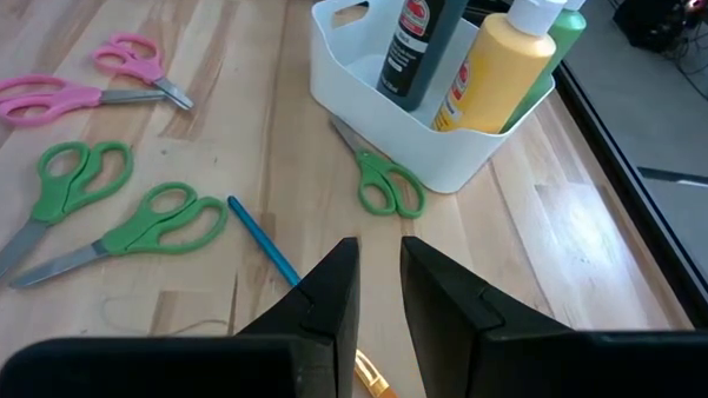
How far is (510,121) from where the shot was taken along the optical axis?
0.29 meters

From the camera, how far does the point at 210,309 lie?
236 mm

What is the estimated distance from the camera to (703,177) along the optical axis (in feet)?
6.68

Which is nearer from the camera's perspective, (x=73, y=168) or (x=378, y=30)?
(x=73, y=168)

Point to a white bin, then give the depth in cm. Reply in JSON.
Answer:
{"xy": [448, 150], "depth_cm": 29.5}

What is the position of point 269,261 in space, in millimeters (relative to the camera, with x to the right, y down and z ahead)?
(-58, 43, 264)

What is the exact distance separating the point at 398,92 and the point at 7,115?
1.034ft

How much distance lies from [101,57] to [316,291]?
381 millimetres

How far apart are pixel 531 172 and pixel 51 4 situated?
1.659 ft

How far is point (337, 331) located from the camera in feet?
0.20

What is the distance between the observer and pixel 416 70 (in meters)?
0.35

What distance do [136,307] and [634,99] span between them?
294.2 centimetres

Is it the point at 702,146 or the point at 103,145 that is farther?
the point at 702,146

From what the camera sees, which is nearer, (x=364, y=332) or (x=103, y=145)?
(x=364, y=332)

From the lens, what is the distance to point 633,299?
0.32m

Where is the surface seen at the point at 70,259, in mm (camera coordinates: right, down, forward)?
(-172, 37, 229)

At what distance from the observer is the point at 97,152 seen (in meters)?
0.28

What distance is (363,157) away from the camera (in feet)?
1.10
